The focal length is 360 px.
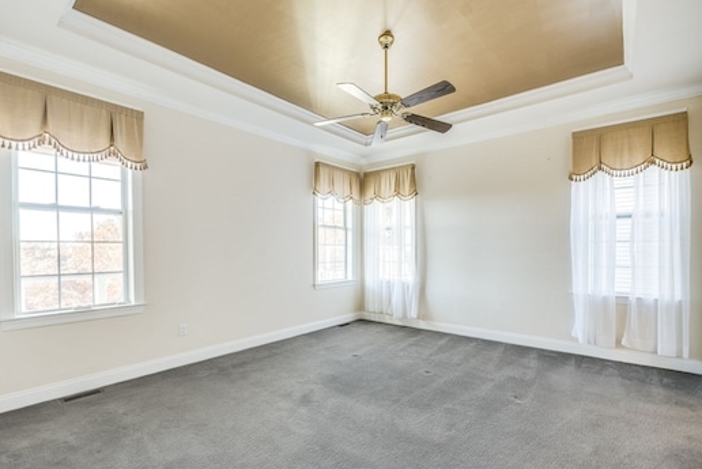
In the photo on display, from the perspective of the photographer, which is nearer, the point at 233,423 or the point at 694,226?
the point at 233,423

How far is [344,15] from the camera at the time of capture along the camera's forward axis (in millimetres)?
2716

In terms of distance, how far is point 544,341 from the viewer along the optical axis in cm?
413

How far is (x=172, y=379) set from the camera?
132 inches

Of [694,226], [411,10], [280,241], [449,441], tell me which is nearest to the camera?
[449,441]

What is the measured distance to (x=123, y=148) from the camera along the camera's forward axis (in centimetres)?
341

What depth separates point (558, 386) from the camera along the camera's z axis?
3043mm

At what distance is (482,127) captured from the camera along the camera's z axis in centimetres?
456

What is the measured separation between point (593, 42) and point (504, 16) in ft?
2.94

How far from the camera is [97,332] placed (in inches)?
127

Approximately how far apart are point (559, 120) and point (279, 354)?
4.28m

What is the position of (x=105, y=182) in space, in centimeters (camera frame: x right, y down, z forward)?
(-227, -47, 343)

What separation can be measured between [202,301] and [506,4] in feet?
12.8

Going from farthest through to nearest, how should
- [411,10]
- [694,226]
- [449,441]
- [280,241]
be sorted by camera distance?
[280,241] → [694,226] → [411,10] → [449,441]

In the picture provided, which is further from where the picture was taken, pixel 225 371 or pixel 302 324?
pixel 302 324

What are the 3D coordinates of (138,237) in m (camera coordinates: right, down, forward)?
(-2.05, 0.04, 3.54)

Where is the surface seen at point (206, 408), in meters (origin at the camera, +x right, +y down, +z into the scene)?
(-1.13, 1.38, 2.77)

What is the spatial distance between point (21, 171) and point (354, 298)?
14.2 ft

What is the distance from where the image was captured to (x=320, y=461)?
206 cm

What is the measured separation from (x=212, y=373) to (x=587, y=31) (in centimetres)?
443

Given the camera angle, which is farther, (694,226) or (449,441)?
(694,226)

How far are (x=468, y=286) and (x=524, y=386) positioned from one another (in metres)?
1.87

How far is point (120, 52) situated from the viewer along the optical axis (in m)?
3.04
